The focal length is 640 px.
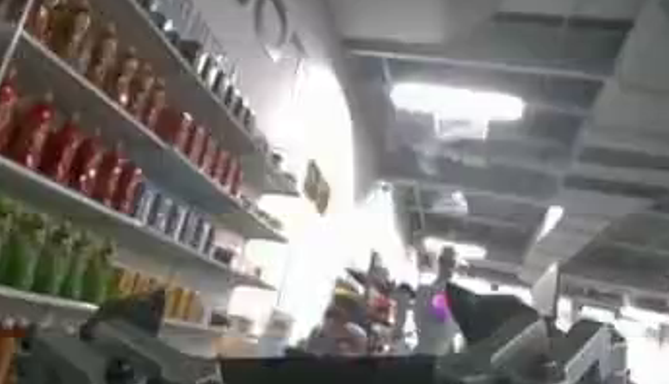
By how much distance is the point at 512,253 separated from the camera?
7.820 metres

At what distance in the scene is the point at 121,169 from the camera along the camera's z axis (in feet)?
7.122

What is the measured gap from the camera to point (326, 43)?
215.18 inches

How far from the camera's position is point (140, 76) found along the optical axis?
84.43 inches

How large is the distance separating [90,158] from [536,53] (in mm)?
4668

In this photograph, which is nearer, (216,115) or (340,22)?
(216,115)

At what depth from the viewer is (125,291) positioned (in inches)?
93.67

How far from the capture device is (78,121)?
196.1 centimetres

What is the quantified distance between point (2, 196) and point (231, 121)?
1.396 meters

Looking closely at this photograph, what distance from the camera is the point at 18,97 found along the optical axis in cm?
168.5

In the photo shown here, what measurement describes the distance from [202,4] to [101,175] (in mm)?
1411

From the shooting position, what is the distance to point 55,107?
185.4 centimetres

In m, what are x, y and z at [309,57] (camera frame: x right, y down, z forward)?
(-0.210, -1.085, 5.034)

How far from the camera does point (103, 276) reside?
2.169m

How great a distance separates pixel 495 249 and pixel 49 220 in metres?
6.607

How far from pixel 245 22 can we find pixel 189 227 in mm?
1326

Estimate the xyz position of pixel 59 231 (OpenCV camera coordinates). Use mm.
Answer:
(-865, 125, 1927)

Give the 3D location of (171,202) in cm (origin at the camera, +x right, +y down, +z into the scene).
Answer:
(-77.9, 4.9, 297.3)

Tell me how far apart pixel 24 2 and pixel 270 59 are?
108.01 inches
